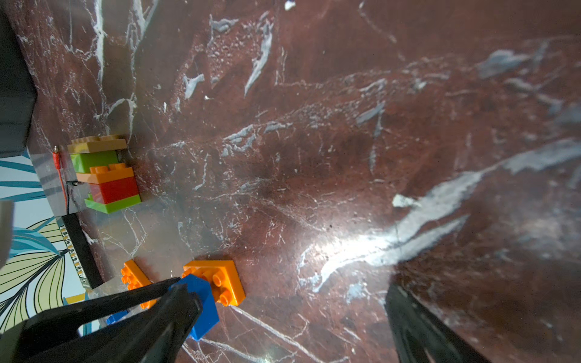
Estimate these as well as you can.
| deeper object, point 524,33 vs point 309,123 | point 309,123 |
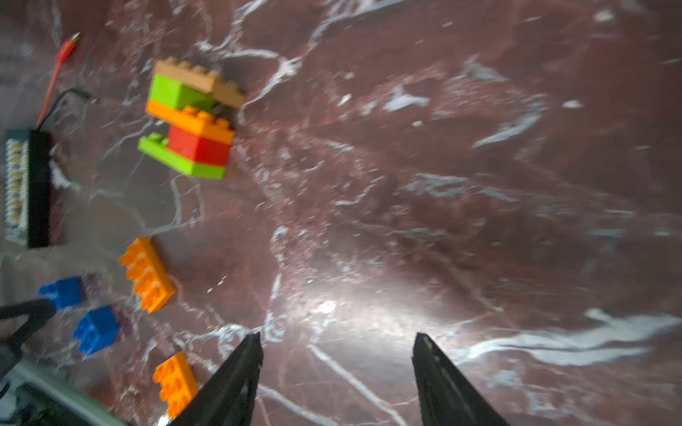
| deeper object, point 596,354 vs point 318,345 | point 318,345 |
